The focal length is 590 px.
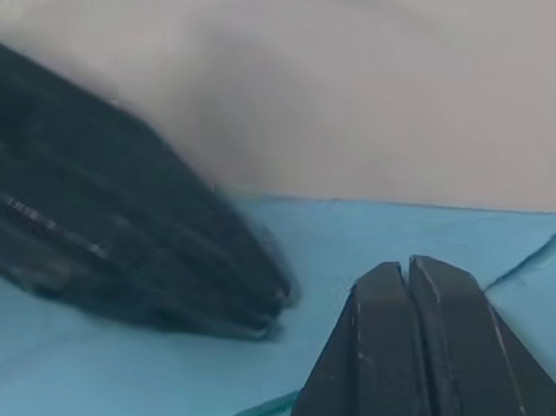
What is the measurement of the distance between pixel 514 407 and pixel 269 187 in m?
0.07

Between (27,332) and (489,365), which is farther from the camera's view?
(27,332)

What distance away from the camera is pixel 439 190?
0.11m

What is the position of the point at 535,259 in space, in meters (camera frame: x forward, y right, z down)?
(0.096, 0.044, 0.009)

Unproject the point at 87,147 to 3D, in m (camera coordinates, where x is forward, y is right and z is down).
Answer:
(0.102, -0.031, -0.010)

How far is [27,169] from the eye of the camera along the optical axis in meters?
0.10

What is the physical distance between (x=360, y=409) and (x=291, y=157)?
7.1 cm

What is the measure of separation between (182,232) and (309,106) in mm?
48

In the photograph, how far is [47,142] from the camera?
0.10m

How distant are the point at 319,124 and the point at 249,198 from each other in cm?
2.2

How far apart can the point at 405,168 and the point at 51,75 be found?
68mm

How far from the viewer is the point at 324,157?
0.399 ft

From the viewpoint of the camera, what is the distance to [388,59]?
13.2cm

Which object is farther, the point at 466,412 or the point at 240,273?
the point at 240,273

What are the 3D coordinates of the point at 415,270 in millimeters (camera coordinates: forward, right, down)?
(83, 20, 9)

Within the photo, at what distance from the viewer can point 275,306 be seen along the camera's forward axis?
102mm

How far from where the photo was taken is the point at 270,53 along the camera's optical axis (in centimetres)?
14.4

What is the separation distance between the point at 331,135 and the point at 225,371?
5.3 cm

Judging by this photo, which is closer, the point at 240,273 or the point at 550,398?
the point at 550,398

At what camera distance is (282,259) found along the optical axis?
112mm

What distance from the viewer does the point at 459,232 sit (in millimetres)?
103
